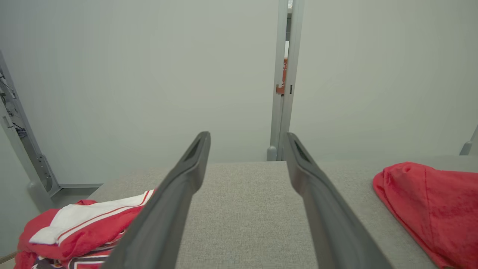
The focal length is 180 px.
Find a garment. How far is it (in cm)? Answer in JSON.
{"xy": [433, 201], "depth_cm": 22.7}
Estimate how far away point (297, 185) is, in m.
0.083
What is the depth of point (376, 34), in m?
0.618
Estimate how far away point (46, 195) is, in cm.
57.3
